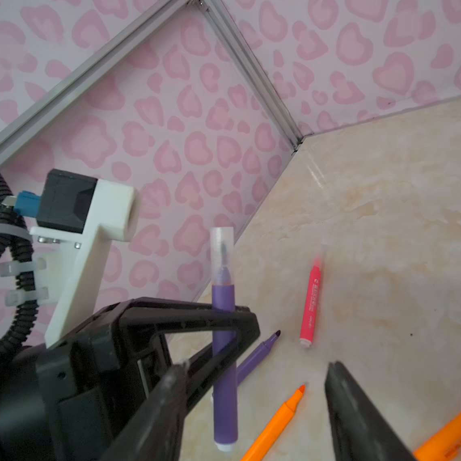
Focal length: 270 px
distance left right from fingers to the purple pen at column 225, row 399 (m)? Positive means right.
-0.016
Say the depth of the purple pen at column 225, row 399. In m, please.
0.167
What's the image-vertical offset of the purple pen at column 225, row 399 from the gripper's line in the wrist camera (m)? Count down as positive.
0.078
